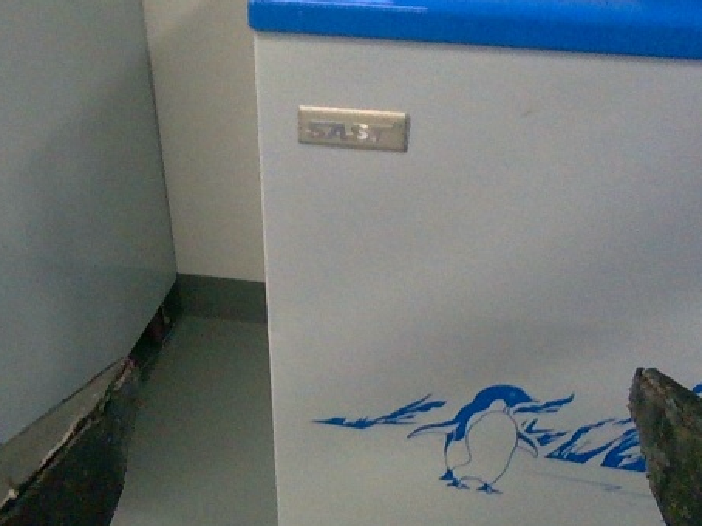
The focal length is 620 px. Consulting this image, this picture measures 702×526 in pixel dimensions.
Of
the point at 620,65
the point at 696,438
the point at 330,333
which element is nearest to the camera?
the point at 696,438

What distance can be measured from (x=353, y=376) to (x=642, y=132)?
0.273 metres

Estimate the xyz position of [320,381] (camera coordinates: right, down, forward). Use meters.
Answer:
(-0.025, 0.097, 0.506)

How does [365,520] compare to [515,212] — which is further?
[365,520]

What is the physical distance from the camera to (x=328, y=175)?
406 mm

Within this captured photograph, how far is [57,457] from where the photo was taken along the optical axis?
0.242 feet

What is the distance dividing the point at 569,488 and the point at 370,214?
11.86 inches

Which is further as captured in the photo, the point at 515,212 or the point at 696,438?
the point at 515,212

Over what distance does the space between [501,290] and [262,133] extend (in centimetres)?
19.4

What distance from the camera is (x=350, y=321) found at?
1.530ft

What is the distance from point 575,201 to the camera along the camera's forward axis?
389 mm

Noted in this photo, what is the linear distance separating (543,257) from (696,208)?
0.094 meters

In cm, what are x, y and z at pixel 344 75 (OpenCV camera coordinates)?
(-0.4, -11.3, 37.0)

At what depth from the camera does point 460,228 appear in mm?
411

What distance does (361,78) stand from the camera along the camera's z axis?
1.212ft

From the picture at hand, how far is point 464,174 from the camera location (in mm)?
391

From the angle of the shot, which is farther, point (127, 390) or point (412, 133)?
point (412, 133)

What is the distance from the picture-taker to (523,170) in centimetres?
38.4

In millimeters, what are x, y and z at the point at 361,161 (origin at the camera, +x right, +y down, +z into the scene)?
(6, -65, 397)

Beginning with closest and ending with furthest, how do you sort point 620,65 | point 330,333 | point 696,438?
point 696,438, point 620,65, point 330,333

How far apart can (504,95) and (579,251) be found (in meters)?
0.117

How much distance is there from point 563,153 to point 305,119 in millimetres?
159

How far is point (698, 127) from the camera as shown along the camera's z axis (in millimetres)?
356
